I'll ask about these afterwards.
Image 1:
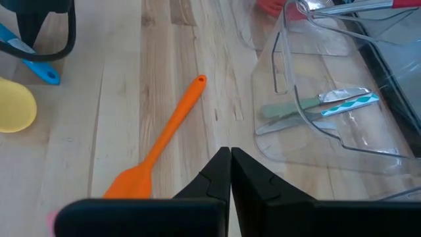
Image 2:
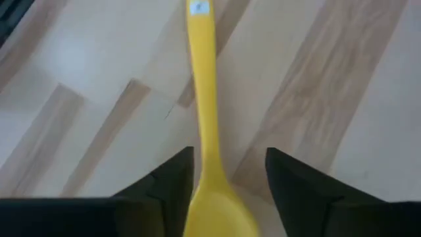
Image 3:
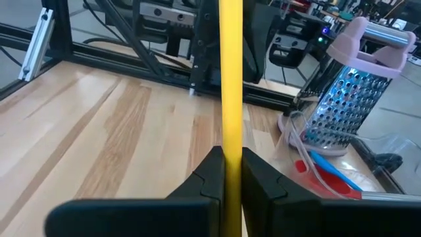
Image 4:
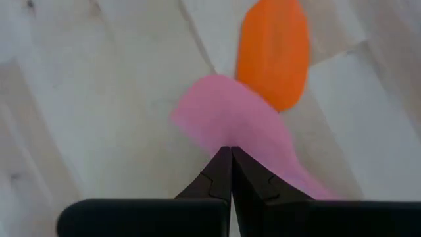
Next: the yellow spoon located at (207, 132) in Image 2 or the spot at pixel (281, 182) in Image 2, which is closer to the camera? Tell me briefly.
Should be the spot at pixel (281, 182) in Image 2.
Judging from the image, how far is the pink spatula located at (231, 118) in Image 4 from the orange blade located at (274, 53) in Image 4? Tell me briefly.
Roughly 4.0 centimetres in a straight line.
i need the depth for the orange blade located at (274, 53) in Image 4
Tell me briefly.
Somewhere near 10.7 centimetres.
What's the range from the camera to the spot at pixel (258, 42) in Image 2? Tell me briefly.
Approximately 13.7 centimetres.
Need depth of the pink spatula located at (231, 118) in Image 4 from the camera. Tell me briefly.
Estimated at 10.6 centimetres.
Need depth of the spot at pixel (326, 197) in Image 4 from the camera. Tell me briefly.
About 10.7 centimetres.
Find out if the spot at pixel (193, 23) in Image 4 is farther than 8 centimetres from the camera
Yes
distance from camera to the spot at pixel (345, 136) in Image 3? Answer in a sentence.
It's 43.2 centimetres away.
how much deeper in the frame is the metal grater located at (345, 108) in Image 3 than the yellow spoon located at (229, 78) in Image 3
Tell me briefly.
About 31.2 centimetres further away.
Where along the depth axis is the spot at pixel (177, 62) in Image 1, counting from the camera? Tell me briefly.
Somewhere near 29.4 centimetres.
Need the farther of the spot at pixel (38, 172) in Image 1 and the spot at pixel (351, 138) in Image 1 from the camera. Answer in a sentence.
The spot at pixel (351, 138) in Image 1 is deeper.
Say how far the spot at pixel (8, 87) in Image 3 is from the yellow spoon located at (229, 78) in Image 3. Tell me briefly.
About 47.4 centimetres, straight-line.
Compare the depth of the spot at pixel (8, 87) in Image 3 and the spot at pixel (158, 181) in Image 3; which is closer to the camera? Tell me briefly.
The spot at pixel (158, 181) in Image 3, it seems.
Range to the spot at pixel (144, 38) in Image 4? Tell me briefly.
Roughly 11.2 centimetres.
